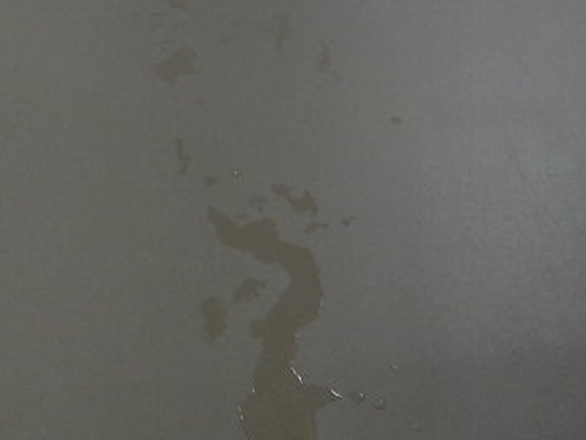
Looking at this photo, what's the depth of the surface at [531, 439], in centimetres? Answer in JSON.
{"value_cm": 38.4}
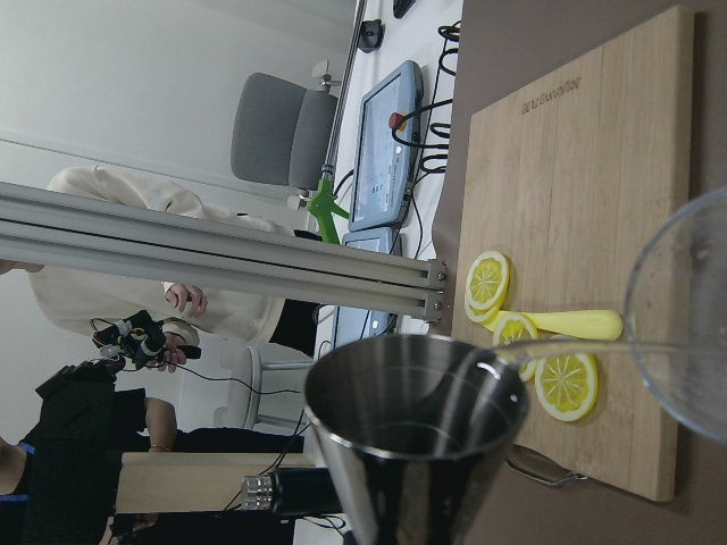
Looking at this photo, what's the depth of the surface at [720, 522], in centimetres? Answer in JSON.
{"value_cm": 29.8}
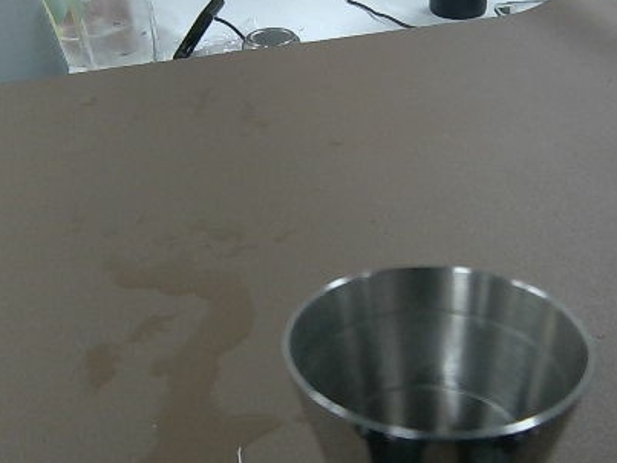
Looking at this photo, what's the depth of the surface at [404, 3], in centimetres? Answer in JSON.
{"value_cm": 88.6}
